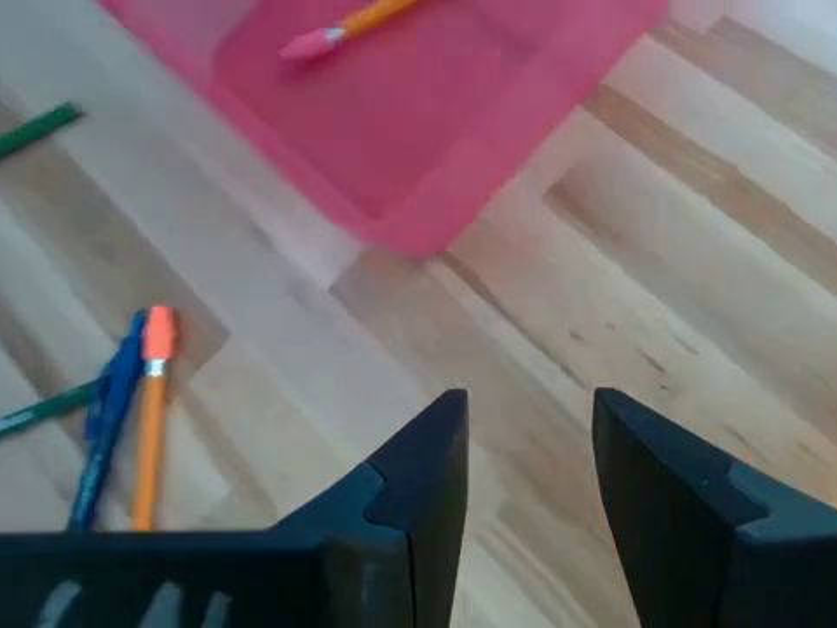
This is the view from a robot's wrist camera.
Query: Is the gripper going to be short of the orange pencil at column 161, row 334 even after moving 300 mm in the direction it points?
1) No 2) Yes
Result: 1
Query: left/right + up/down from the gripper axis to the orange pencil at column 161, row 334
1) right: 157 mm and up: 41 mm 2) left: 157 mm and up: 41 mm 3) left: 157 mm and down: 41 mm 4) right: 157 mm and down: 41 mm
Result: 3
